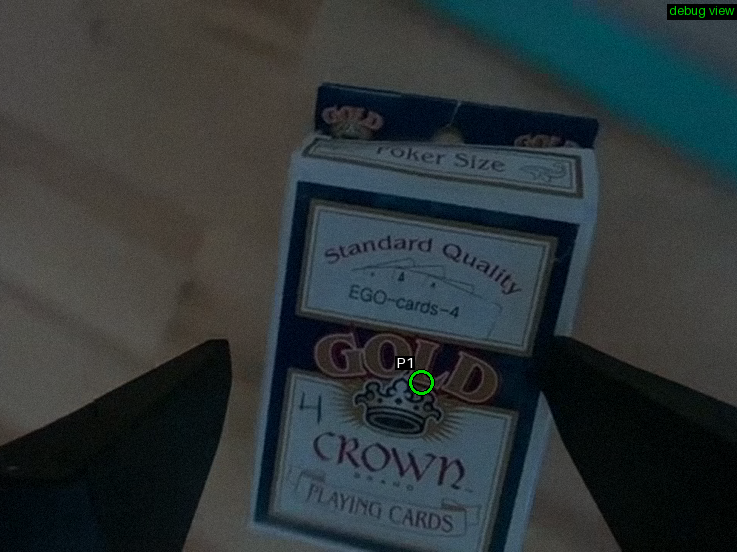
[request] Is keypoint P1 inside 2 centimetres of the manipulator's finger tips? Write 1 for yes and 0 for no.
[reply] 1
